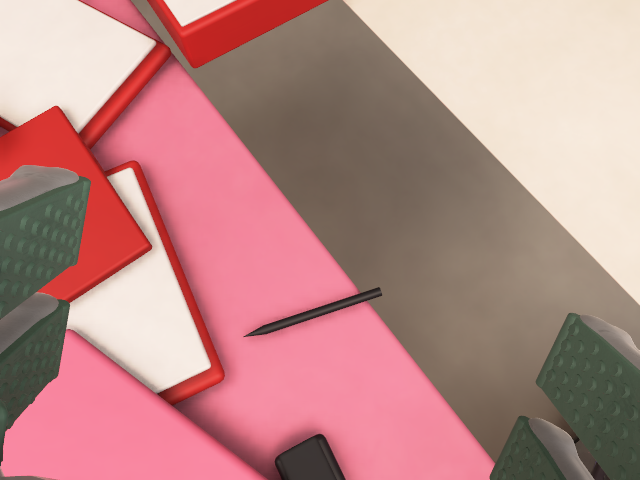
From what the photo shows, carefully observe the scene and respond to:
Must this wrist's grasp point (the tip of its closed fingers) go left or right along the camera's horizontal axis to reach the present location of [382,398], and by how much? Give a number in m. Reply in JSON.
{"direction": "right", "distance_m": 0.065}

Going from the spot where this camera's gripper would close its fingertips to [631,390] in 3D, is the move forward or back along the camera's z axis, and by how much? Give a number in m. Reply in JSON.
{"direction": "back", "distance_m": 0.026}

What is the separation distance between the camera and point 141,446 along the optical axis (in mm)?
485

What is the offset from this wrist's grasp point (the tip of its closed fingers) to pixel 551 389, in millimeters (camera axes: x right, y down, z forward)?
(56, 10, -4)

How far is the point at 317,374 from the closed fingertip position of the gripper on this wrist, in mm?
432

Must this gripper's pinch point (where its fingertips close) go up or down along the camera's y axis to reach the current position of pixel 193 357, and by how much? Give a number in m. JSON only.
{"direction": "down", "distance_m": 0.093}

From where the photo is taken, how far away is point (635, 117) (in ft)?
2.078

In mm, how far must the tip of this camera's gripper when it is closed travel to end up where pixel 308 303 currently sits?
444

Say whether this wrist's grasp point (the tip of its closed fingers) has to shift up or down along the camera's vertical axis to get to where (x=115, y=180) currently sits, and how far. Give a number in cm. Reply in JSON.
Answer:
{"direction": "up", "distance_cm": 9.2}

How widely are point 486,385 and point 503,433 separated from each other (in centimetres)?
11.1

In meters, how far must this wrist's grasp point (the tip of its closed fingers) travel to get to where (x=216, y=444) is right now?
0.405

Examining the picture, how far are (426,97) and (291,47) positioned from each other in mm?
439

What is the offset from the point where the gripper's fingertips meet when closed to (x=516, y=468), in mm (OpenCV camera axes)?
(50, 31, 1)

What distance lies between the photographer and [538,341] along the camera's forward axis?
128.9 cm

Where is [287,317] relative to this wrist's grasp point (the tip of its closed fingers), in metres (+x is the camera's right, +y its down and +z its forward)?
(-0.032, 0.057, 0.430)

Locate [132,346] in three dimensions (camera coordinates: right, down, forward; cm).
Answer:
(-18.9, 10.7, 53.1)

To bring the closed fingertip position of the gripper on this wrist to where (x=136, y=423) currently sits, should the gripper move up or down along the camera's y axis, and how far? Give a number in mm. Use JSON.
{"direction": "down", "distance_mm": 147}

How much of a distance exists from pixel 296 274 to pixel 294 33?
4.085 feet

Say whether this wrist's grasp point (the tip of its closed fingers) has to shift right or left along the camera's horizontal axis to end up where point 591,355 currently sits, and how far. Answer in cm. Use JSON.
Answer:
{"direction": "right", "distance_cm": 6.1}

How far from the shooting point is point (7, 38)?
26.28 inches
